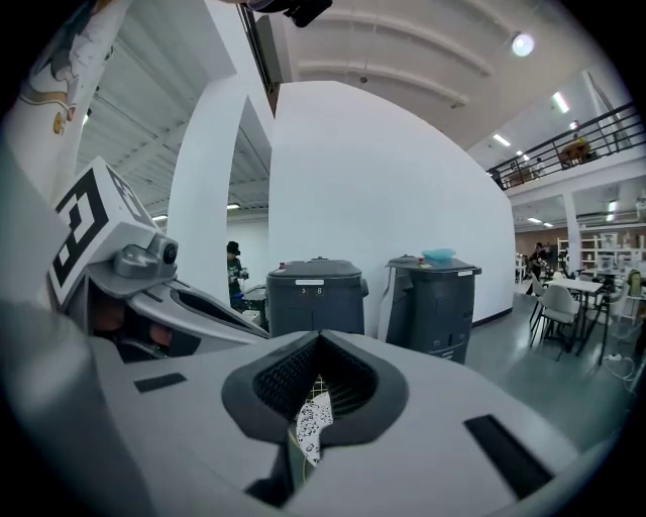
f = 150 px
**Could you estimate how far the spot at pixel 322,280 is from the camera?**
72.5 cm.

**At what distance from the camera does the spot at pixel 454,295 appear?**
79.1 cm.

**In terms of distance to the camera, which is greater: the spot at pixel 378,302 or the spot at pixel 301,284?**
The spot at pixel 378,302.

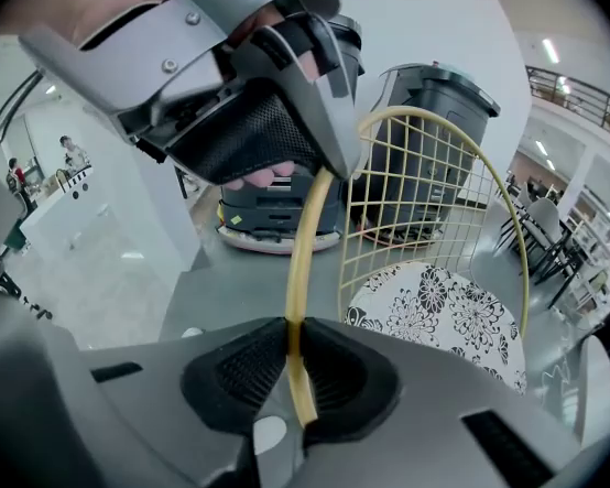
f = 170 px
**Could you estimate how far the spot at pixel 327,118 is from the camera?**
7.5 cm.

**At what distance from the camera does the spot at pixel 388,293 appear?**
25.4 cm.

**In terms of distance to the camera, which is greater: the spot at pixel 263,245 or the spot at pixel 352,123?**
The spot at pixel 263,245.

